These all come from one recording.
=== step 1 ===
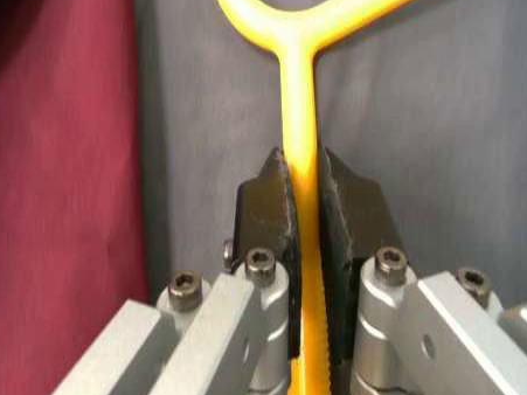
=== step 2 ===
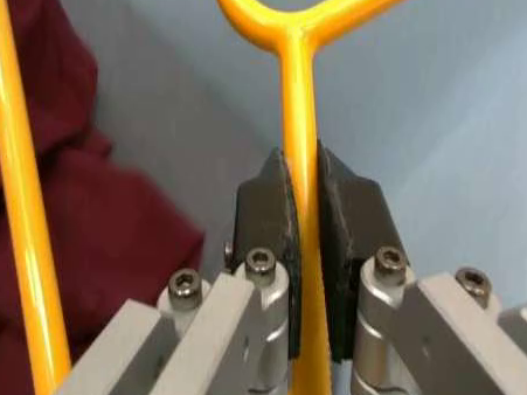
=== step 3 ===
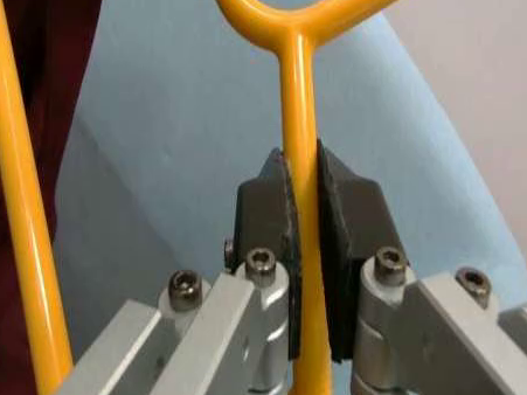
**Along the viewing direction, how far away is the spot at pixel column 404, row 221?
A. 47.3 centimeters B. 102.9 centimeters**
A.

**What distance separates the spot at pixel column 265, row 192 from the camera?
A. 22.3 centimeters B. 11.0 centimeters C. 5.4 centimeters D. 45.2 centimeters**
B.

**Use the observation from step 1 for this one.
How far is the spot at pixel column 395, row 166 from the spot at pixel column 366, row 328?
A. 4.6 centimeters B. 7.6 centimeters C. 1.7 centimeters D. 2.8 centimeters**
B.

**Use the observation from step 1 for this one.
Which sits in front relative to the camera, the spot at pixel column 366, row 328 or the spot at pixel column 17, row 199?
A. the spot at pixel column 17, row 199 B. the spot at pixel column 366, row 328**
B.

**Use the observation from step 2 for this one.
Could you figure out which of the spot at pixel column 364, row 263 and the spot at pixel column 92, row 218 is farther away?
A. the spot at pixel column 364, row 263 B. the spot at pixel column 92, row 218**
B.

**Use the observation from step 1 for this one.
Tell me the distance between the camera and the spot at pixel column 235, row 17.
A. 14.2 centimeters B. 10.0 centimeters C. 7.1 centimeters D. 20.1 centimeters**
A.

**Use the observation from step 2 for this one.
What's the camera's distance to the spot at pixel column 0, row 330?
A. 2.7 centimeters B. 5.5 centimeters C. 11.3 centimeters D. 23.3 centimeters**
D.

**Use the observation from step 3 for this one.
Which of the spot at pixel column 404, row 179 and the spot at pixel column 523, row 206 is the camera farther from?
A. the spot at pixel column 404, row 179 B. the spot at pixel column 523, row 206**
B.

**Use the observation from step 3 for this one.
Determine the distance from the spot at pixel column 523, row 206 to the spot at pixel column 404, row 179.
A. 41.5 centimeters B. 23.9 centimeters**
B.

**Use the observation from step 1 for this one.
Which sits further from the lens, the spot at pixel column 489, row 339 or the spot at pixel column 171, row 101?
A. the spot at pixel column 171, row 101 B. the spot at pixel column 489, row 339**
A.

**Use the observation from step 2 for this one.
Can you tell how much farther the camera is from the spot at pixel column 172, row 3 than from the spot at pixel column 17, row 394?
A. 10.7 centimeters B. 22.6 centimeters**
B.

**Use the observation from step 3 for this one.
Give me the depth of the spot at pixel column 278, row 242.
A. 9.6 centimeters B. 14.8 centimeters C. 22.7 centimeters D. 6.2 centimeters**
A.

